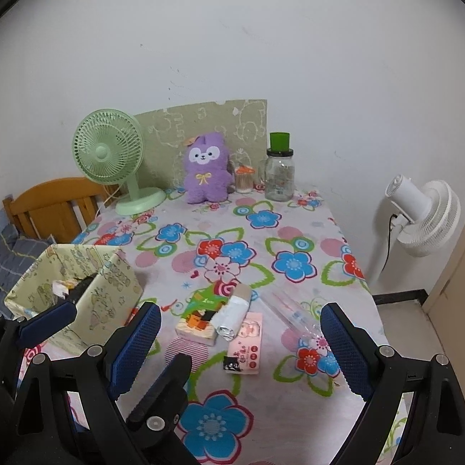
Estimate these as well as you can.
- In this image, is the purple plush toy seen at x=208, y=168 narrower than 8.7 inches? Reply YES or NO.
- YES
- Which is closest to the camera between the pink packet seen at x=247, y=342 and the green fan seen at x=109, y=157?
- the pink packet
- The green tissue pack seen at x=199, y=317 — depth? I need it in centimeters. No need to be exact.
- 27 centimeters
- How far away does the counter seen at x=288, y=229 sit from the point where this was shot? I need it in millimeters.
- 479 millimeters
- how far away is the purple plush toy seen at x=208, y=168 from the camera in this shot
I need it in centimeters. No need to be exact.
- 58 centimeters
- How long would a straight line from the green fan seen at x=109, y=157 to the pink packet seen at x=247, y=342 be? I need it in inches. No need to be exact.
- 20 inches
